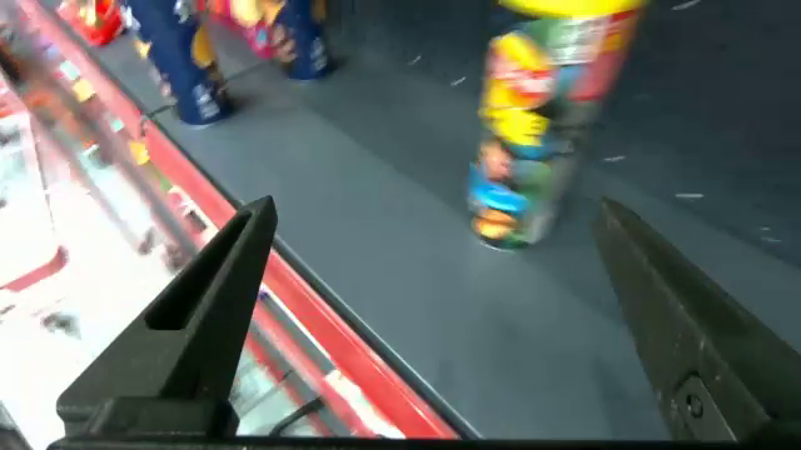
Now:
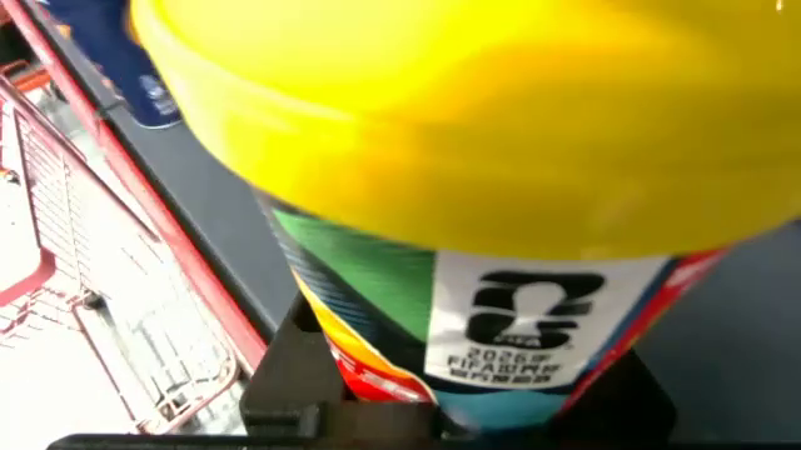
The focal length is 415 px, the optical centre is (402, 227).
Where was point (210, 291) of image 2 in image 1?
hidden
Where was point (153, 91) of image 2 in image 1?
[200, 99]
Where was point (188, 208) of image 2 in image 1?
[230, 184]
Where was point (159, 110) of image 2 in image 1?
[204, 113]
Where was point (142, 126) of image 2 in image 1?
[188, 127]
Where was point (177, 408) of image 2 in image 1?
hidden
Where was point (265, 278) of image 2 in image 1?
[296, 231]
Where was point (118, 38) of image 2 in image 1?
[184, 55]
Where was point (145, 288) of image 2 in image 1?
[120, 308]
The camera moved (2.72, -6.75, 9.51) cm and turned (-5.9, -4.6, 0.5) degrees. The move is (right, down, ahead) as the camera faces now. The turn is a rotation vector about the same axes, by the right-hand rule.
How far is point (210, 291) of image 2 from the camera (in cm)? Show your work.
Same point in image 1: hidden, so can't triangulate
Depth by eye ≈ 28.8 cm
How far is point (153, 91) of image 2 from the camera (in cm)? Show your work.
Same point in image 1: (200, 99)
Lens distortion: small
Corrected for the turn = (200, 99) rotated by (5.9, 4.6, -0.5) degrees = (232, 58)
Shift in x = 232 − 153 = 79 px
Pixels from centre = 232 − 402 = -170 px
Depth = (focal length × move right − pixels from centre × move ahead) ÷ shift = (415 × 2.72 − (-170) × 9.51) ÷ 79 = (1128.8 − (-1616.7)) ÷ 79 = 2745.5 ÷ 79 = 34.8 cm
